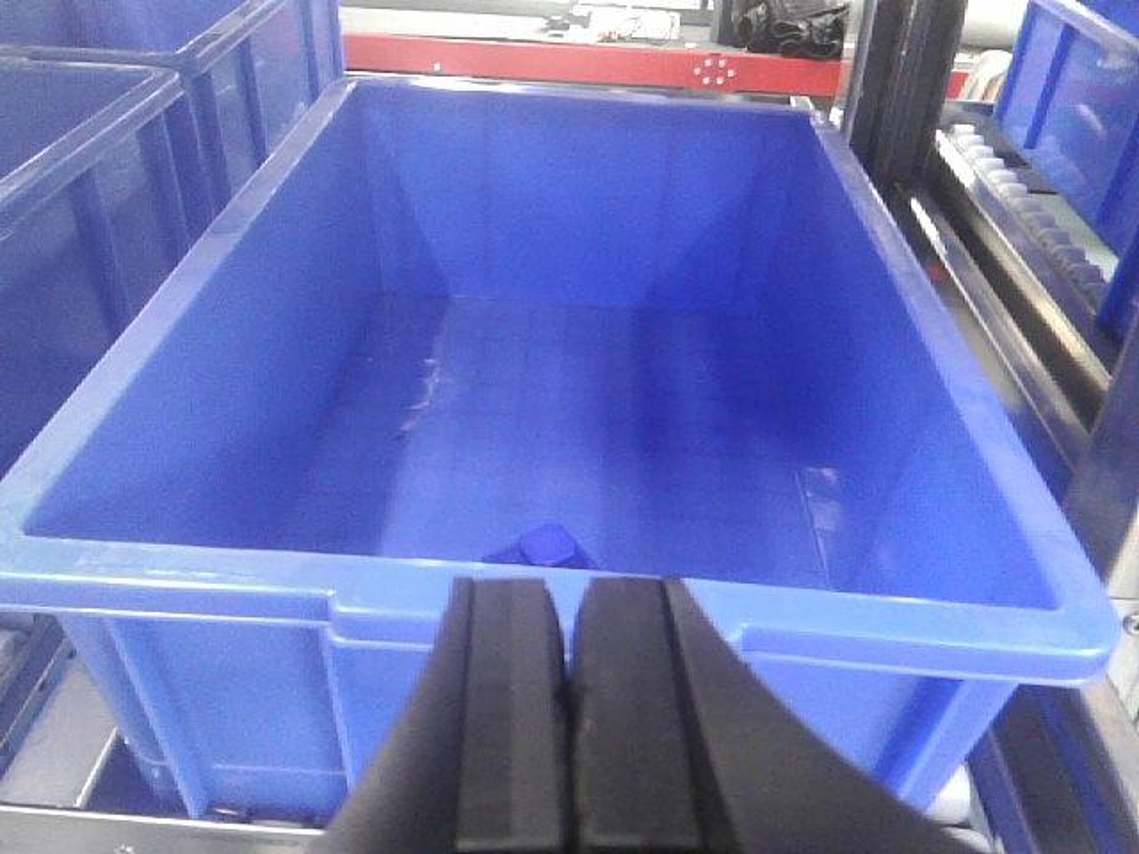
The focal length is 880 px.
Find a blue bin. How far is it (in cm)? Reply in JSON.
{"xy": [492, 324], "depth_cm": 68.7}
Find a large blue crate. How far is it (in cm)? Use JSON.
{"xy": [1070, 98], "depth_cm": 95.7}
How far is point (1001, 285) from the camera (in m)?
0.784
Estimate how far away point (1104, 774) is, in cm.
38.6
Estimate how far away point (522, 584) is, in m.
0.107
